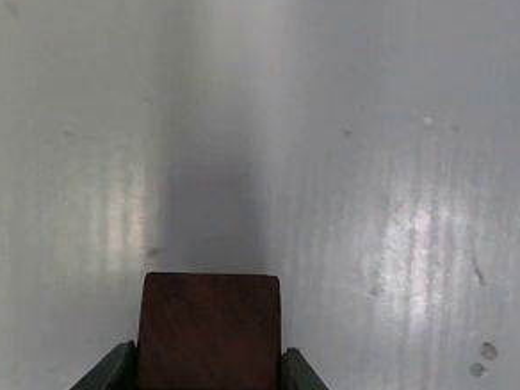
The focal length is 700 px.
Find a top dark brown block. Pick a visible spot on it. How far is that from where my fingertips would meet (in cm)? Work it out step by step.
Where the fingertips would meet: at (208, 363), depth ~ 14.9 cm
Top dark brown block: at (209, 325), depth ~ 14.7 cm
Forward = object depth - fingertip depth = 14.7 - 14.9 = -0.2 cm
Right of the fingertips ~ 0.0 cm
Down from the fingertips ~ -0.8 cm
Distance = sqrt(forward**2 + right**2 + down**2) = sqrt((-0.2)**2 + 0.0**2 + (-0.8)**2) = 0.8 cm
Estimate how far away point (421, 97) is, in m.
0.158
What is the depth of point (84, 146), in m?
0.163
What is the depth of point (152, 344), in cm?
14.5
